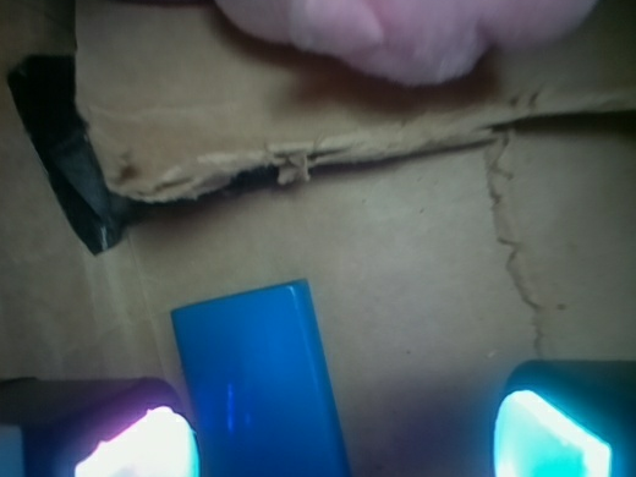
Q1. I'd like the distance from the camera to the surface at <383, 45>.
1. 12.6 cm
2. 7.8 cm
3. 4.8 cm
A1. 2

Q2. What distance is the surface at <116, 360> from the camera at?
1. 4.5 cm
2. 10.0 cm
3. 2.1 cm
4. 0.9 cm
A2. 2

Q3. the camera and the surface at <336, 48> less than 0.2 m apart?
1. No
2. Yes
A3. 2

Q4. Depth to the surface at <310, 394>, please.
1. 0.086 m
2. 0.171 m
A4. 1

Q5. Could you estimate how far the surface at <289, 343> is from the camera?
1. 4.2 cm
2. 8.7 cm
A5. 2

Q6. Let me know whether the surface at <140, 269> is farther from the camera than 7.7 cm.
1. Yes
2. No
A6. 1

